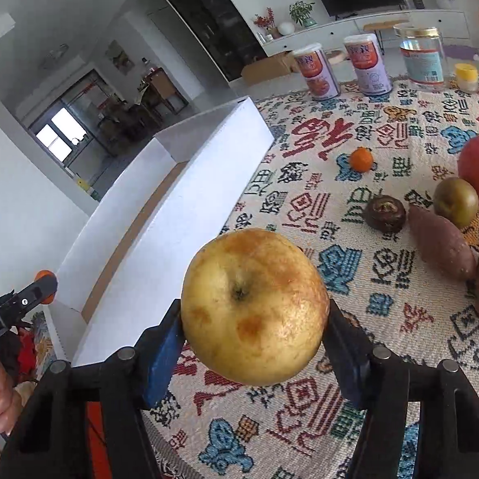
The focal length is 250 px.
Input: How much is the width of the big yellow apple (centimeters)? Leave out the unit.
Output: 5.9
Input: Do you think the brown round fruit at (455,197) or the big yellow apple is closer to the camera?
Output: big yellow apple
